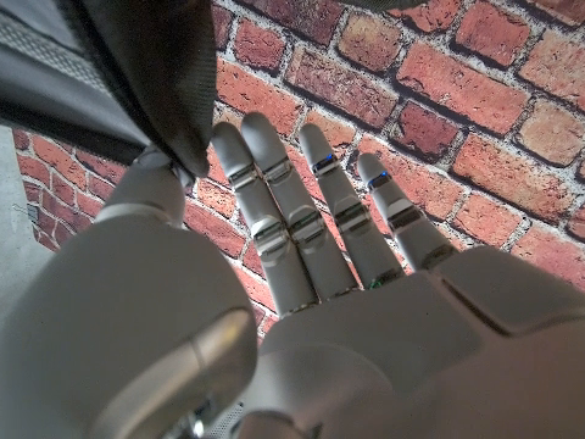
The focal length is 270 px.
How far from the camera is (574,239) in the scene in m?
0.39

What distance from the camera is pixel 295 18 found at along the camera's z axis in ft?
1.39

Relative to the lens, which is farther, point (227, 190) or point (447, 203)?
point (227, 190)

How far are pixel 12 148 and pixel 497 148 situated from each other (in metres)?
1.24

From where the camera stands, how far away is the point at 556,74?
34.9cm

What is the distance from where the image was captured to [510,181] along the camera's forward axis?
39.1 cm

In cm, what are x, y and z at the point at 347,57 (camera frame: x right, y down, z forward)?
(8.6, -22.7, 41.6)

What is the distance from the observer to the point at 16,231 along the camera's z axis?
0.99m

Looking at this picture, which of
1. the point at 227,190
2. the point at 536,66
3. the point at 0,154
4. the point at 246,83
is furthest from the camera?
the point at 0,154

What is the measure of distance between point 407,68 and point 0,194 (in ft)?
3.91

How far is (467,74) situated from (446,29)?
6.4 centimetres

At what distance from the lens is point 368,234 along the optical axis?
0.371ft

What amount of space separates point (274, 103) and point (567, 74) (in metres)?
0.42

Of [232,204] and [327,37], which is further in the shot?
[232,204]

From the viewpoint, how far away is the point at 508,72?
1.190 ft

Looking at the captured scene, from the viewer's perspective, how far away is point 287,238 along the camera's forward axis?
0.12 metres

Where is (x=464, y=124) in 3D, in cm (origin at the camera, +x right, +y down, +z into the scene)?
(25.8, -12.9, 39.2)

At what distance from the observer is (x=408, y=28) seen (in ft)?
1.26

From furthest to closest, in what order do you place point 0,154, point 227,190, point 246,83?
point 0,154, point 227,190, point 246,83

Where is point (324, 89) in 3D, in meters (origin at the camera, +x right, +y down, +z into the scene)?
(0.053, -0.191, 0.436)

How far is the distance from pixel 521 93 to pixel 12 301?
162.6 cm

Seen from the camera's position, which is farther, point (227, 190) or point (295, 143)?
point (227, 190)

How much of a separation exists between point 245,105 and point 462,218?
40.5 cm
